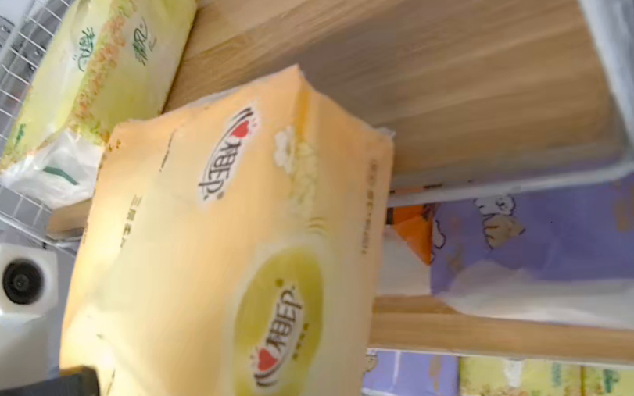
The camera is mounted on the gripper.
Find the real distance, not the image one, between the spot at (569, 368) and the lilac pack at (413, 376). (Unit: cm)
It comes to 12 cm.
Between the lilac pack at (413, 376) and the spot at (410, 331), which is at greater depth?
Looks like the lilac pack at (413, 376).
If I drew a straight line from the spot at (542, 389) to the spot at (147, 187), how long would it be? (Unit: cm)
roughly 39 cm
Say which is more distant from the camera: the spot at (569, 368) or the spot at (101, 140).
It would be the spot at (569, 368).
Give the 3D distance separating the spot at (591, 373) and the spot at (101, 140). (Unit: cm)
Roughly 39 cm.
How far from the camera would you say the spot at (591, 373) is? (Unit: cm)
It's 44 cm away.
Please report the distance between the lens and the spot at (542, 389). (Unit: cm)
46 cm, roughly.
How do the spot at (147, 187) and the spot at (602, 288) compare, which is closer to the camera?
The nearer one is the spot at (147, 187).
